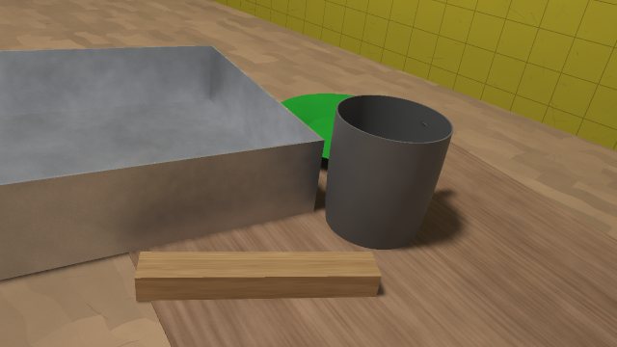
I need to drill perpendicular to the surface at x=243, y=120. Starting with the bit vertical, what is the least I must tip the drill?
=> Approx. 90 degrees.
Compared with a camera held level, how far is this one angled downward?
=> Approx. 29 degrees.
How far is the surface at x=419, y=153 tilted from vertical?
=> Approx. 0 degrees.
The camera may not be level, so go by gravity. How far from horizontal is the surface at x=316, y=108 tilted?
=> Approx. 21 degrees.
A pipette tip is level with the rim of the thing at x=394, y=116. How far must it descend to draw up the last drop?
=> Approx. 8 cm.
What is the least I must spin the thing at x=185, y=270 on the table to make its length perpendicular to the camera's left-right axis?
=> Approx. 77 degrees.
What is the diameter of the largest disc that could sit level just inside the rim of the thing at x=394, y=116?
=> Approx. 8 cm.
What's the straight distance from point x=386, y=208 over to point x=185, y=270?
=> Approx. 13 cm.
